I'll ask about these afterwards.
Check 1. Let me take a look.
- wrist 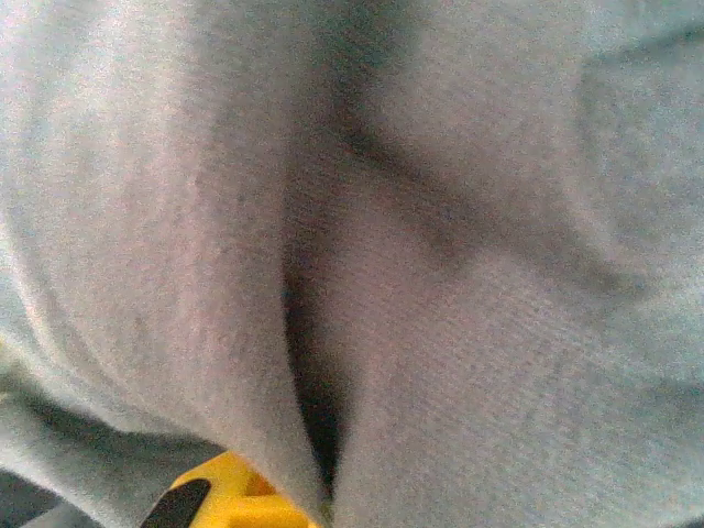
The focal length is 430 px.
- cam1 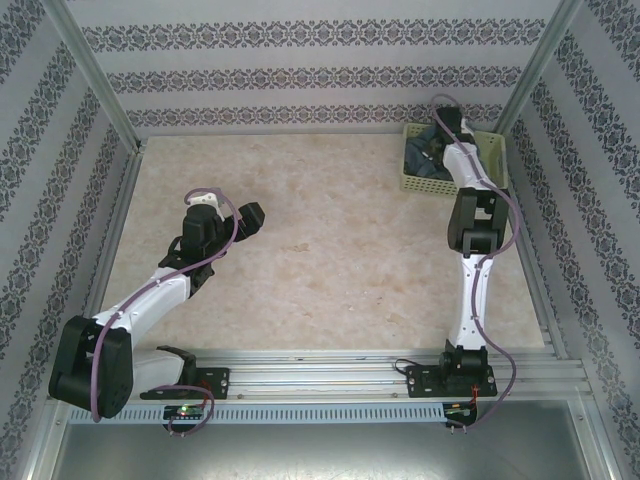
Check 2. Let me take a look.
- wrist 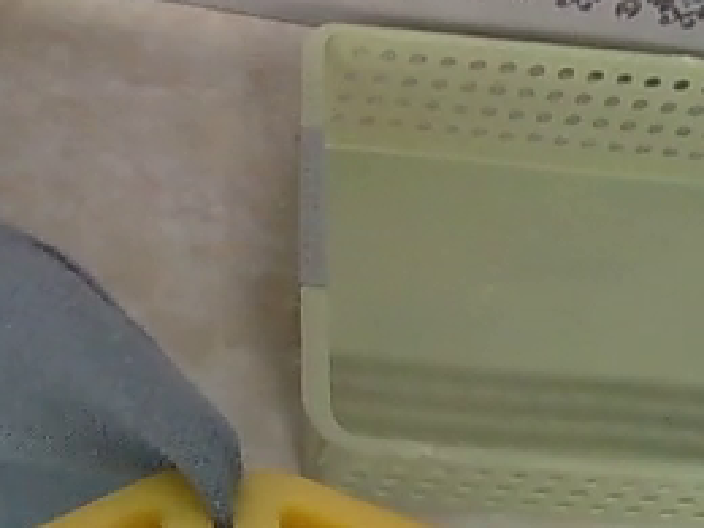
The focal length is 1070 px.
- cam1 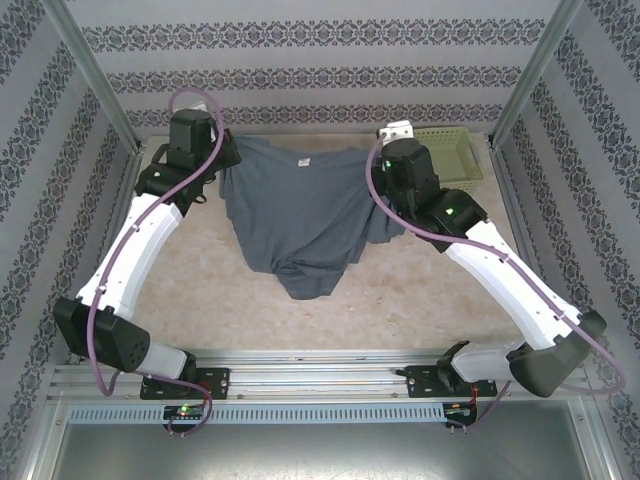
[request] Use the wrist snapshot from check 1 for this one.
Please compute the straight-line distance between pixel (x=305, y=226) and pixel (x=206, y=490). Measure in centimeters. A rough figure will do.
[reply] 4
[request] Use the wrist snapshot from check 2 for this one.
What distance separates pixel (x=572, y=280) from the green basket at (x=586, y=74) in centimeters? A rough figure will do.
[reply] 10
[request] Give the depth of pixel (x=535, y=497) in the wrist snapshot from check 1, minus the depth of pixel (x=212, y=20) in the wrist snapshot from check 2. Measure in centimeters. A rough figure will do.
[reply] -55
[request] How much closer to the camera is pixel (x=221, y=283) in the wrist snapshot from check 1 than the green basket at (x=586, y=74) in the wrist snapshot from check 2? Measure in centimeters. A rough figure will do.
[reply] 48
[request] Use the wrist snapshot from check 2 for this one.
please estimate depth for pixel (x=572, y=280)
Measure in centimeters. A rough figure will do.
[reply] 55
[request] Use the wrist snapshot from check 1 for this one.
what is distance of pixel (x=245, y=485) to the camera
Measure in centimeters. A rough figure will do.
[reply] 6
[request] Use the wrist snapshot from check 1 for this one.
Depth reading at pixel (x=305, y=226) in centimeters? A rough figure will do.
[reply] 6
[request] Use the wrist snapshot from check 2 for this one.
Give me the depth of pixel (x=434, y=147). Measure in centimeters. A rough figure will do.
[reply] 57
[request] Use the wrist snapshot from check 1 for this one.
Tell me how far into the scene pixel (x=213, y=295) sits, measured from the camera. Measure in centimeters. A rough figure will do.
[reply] 6
